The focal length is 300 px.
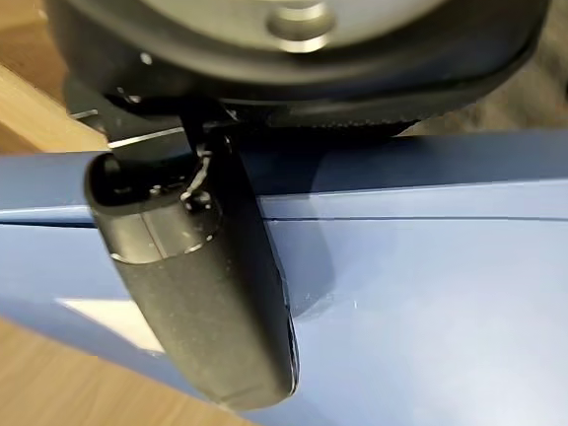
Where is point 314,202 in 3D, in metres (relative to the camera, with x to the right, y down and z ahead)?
(0.008, -0.003, 0.081)

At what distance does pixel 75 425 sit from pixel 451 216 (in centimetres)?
59.7

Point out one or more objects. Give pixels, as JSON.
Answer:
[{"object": "folder", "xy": [444, 302]}]

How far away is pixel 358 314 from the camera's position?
108mm

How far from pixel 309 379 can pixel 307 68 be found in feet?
0.46

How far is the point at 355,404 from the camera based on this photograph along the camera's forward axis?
15.5 centimetres

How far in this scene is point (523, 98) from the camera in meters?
0.53

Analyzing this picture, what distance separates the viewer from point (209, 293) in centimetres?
6.5

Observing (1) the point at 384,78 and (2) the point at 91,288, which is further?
(2) the point at 91,288

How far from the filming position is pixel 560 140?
0.274 feet

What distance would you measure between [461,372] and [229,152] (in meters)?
0.13

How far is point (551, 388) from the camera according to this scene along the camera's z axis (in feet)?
0.37

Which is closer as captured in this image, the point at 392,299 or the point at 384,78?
the point at 384,78

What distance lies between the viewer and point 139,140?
2.47 inches

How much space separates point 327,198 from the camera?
0.08m

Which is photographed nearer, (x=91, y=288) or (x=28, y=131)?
(x=91, y=288)

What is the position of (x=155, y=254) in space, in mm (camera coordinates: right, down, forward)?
(-26, 8, 60)

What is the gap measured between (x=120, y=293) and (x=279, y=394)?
8.4 centimetres
